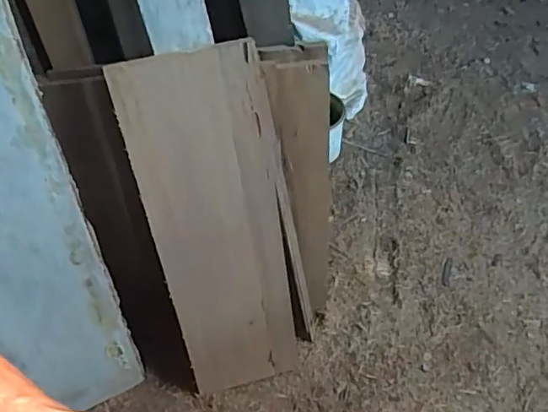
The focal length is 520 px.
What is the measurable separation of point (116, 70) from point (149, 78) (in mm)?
50

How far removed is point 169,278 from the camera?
1.032m

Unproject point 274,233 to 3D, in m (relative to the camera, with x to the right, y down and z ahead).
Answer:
(0.001, 0.056, 1.059)

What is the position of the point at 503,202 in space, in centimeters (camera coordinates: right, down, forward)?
(70.8, -1.2, 159.6)

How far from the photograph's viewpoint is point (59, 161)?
92.1 cm

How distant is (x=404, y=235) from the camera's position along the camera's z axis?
1510 millimetres

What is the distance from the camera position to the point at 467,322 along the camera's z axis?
1368 millimetres

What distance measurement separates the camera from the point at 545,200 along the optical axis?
1591 mm

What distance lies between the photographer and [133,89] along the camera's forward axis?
79.9 centimetres

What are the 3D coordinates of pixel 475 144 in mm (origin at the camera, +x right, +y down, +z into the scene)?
(679, -206, 1748)

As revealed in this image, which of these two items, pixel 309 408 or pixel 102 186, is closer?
pixel 102 186

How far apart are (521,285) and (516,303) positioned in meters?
0.061

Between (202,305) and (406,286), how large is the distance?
60.8cm

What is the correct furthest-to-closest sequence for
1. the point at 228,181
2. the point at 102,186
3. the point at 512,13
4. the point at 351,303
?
the point at 512,13
the point at 351,303
the point at 102,186
the point at 228,181

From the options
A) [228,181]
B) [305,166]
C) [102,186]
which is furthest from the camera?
[305,166]

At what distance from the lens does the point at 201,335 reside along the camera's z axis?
3.722 feet

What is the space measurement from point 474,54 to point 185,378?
1666mm

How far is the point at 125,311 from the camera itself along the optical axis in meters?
1.165

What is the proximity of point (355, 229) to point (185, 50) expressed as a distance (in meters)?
0.839

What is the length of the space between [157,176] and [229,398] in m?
0.614

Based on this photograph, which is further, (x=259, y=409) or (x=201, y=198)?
(x=259, y=409)

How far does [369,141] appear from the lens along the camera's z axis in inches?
67.99
